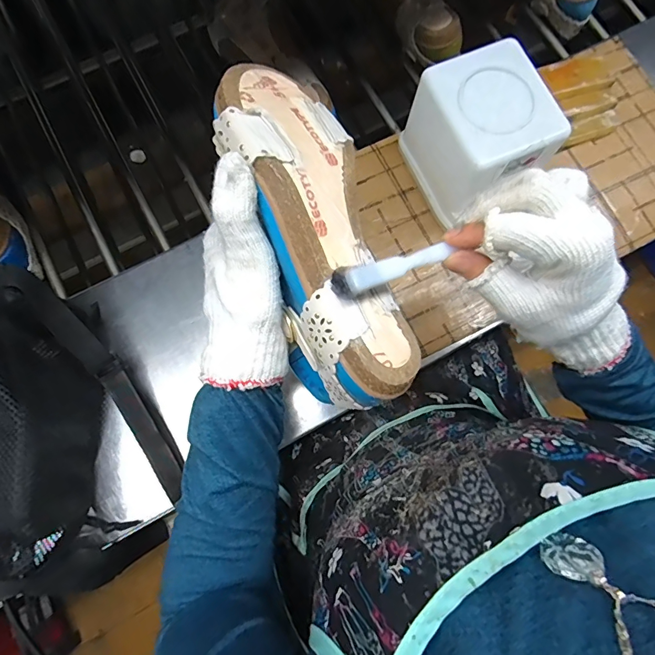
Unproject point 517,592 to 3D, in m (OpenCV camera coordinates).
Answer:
(0.074, 0.103, 0.162)

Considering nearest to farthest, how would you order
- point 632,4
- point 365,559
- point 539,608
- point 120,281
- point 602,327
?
point 539,608 → point 365,559 → point 602,327 → point 120,281 → point 632,4

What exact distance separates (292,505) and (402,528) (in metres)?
0.262

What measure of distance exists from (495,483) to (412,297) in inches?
9.79

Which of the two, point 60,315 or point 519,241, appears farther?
point 60,315

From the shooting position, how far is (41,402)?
357 millimetres

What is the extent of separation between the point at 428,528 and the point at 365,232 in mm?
316

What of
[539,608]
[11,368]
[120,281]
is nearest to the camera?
[539,608]

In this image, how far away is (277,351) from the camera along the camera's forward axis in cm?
27.2

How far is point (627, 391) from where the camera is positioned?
0.957 ft

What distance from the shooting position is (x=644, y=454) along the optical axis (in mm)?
204

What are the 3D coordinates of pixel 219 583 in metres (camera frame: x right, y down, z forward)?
(-0.073, 0.174, 0.282)

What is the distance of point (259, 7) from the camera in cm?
49.3

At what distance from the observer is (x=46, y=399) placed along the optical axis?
0.363 meters

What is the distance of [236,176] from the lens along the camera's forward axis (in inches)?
8.60

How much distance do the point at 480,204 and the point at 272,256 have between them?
13.0 cm

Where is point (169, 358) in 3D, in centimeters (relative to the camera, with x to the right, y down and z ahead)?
(-15.8, 3.1, 41.5)

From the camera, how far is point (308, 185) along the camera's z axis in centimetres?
23.5

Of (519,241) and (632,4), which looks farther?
(632,4)

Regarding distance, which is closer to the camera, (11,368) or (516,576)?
(516,576)

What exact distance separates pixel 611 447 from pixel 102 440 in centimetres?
40.8

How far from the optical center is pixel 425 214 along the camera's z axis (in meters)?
0.445

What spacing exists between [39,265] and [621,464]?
56.7 cm
